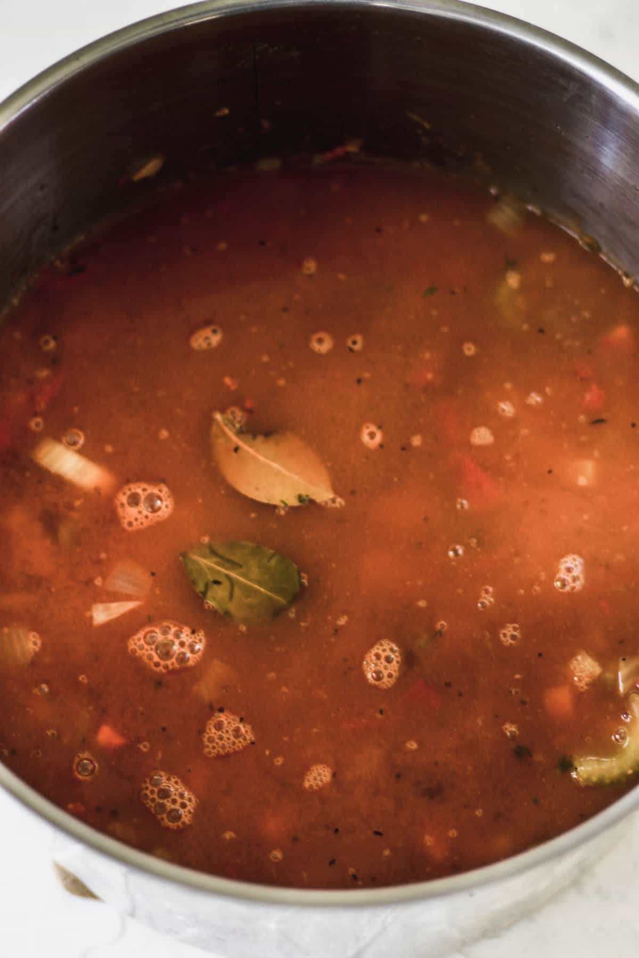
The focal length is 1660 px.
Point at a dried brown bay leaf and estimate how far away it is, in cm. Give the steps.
Location: (270, 465)
Edge pixels: (211, 439), (340, 501)
Apparent size = √((340 - 211)² + (501 - 439)²) = 143 px
Actual size ≈ 4.6 cm
Distance = focal length · actual size / apparent size = 1660 · 4.6 / 143 = 53.4 cm
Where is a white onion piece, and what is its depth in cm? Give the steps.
Location: (72, 465)
Edge pixels: (35, 447), (111, 486)
Apparent size = √((111 - 35)² + (486 - 447)²) = 85 px
Actual size ≈ 2.7 cm
Distance = focal length · actual size / apparent size = 1660 · 2.7 / 85 = 52.7 cm
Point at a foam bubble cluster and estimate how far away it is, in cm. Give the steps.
Location: (168, 646)
Edge pixels: (128, 645), (204, 646)
Apparent size = √((204 - 128)² + (646 - 645)²) = 76 px
Actual size ≈ 2.3 cm
Distance = focal length · actual size / apparent size = 1660 · 2.3 / 76 = 50.2 cm
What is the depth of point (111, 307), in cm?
55.3
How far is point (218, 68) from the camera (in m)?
0.530
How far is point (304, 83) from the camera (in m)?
0.549
